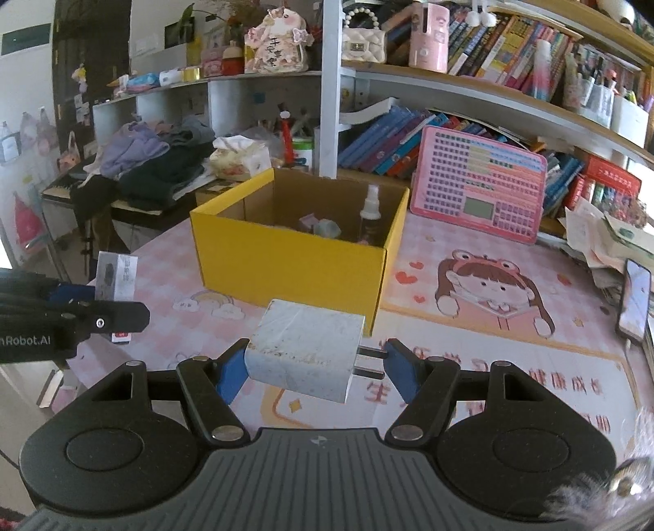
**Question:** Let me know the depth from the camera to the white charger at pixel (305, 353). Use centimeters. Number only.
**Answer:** 12.1

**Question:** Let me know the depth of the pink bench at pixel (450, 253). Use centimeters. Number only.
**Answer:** 52.2

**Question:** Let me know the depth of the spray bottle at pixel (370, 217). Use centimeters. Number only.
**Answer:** 44.9

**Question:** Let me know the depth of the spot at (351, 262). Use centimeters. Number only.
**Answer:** 30.2

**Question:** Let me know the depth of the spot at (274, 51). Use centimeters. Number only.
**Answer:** 59.2

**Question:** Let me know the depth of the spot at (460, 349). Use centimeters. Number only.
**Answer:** 33.4

